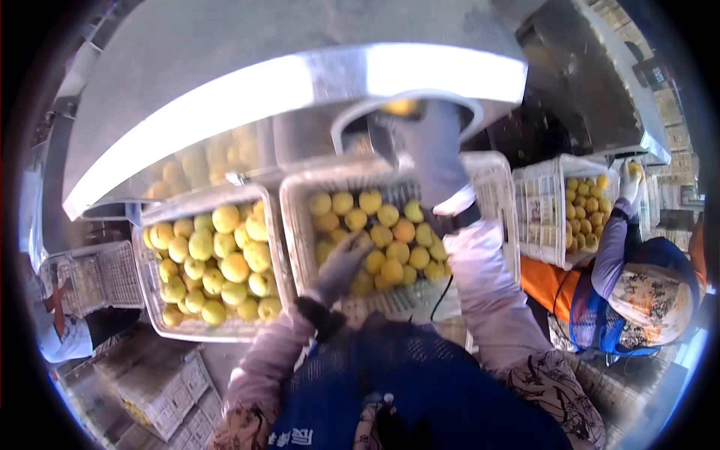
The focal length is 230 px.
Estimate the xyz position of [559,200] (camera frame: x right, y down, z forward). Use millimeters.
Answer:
(563, -93, 510)

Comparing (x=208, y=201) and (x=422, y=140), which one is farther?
(x=208, y=201)

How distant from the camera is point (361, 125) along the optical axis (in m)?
0.366

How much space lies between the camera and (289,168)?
440 millimetres

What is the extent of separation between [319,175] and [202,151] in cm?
34.9

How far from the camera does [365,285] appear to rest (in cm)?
66.6

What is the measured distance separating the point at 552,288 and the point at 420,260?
461 mm

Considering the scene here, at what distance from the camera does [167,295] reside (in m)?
0.441

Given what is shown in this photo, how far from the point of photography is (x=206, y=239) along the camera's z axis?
0.466 metres

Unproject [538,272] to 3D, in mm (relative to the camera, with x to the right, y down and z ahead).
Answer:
(571, 140, 622)

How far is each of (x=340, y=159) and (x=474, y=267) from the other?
31.7cm

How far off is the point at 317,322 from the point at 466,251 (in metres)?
0.278

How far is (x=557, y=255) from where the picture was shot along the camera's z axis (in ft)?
1.724

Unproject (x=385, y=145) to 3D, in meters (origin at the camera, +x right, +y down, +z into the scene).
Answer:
(0.025, -0.146, 0.372)

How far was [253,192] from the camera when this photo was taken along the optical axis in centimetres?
44.3

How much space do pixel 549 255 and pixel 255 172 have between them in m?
0.835

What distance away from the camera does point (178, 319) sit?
48.5 centimetres

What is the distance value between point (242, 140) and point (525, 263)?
0.954 meters

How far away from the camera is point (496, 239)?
0.290 m
